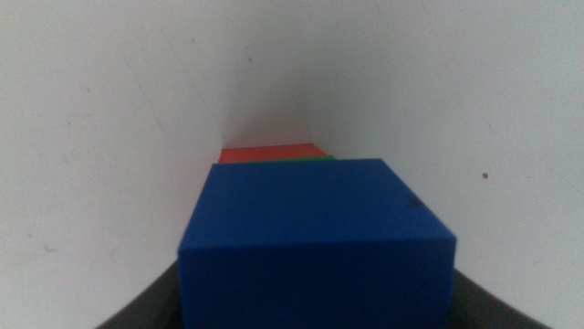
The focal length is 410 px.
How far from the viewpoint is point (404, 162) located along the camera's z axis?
22.7cm

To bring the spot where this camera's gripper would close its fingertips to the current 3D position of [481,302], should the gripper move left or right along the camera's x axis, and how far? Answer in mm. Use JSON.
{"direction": "right", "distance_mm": 32}

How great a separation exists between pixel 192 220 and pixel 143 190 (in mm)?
133

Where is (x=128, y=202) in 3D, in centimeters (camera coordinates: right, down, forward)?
(-8.9, 1.9, 21.9)

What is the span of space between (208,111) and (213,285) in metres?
0.14

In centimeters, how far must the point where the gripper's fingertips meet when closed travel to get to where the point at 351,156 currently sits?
11.3

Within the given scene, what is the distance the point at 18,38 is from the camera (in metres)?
0.20

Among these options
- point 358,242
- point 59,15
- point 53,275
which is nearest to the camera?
point 358,242

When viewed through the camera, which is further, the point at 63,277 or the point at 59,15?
the point at 63,277

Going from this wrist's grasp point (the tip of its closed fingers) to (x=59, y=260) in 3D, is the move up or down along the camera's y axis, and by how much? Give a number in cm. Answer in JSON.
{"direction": "down", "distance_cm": 2.1}

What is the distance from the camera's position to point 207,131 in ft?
0.71

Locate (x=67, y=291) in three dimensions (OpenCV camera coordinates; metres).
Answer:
(-0.125, 0.068, 0.227)

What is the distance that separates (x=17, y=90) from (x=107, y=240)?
8.7cm

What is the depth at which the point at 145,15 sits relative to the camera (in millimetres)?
202

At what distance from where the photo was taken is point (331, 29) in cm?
21.0

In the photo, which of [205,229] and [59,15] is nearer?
[205,229]

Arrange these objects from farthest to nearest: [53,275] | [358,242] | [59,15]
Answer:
[53,275]
[59,15]
[358,242]

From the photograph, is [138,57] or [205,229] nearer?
[205,229]

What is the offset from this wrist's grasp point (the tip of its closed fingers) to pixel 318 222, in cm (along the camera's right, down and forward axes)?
(0.1, -1.5, -2.1)

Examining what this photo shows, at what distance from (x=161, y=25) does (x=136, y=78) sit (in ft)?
0.10

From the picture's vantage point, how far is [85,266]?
224mm

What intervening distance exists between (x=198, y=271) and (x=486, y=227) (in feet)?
0.66

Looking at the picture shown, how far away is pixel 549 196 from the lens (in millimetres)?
238

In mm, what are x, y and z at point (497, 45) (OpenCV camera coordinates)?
(106, -64, 218)

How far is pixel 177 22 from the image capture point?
0.20 metres

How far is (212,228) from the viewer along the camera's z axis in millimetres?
95

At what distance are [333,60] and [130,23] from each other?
0.333ft
